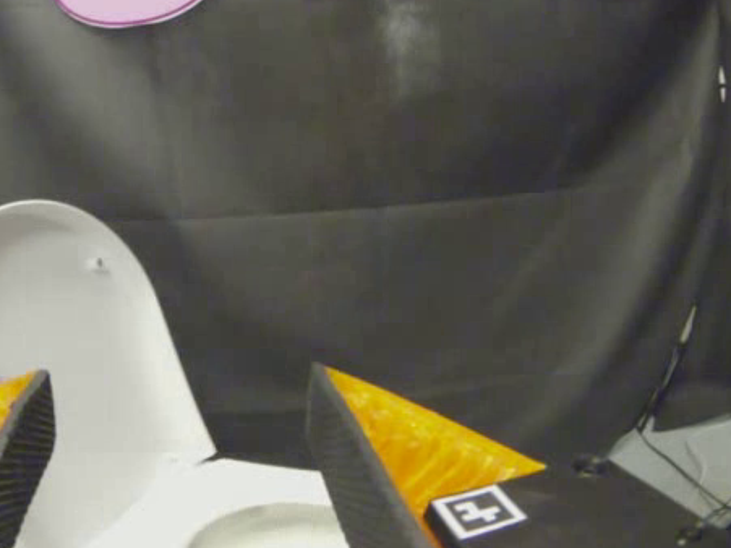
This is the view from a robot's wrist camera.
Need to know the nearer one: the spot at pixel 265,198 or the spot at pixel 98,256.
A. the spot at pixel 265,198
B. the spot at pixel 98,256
B

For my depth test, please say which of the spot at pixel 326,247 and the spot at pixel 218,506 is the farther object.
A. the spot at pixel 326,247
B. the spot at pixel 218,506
A

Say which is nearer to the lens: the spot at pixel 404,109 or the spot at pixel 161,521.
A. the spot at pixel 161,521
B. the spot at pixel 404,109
A

